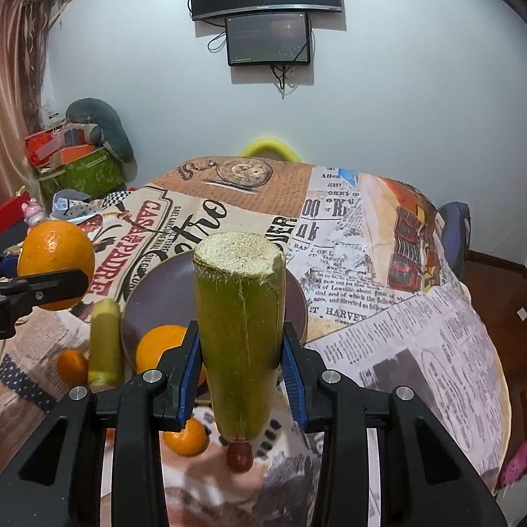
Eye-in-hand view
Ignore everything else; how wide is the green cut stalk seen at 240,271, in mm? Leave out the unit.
33

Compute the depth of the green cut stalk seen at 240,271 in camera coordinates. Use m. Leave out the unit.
0.083

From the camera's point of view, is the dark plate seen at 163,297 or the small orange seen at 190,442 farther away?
dark plate

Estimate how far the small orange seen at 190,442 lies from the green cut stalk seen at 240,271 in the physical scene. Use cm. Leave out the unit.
14.8

